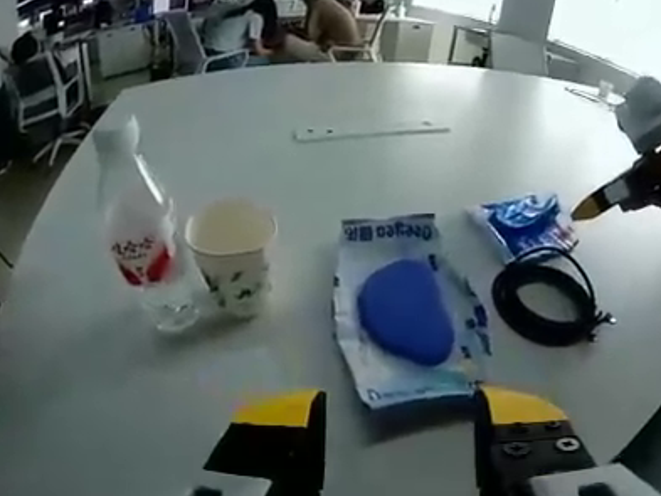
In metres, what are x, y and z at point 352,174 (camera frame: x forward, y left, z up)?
(0.479, -0.029, 0.101)

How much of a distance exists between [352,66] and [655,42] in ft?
7.456

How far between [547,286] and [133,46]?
220.69 inches

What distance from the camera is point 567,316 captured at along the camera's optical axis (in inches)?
11.13

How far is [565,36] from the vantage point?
2.022 m

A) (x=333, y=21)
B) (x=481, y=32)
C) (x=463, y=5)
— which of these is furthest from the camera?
(x=463, y=5)

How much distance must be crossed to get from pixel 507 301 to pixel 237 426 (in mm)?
280

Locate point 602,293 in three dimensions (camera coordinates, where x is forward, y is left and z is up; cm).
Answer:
(30.3, -29.5, -5.4)

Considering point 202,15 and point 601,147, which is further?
point 202,15

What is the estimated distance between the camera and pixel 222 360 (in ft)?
0.858

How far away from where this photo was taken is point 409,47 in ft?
9.985

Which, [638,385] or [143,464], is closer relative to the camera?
[143,464]

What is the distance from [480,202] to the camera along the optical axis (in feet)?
1.421

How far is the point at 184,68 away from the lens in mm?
2109

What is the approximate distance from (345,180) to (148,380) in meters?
0.338

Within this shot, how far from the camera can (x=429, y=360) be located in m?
0.253

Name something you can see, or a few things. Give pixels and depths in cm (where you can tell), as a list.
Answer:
- red-labelled clear bottle (135,227)
- clear pouch (407,311)
- cream paper cup (232,258): 24.1 cm

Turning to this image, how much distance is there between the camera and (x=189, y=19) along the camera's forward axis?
1.734 m
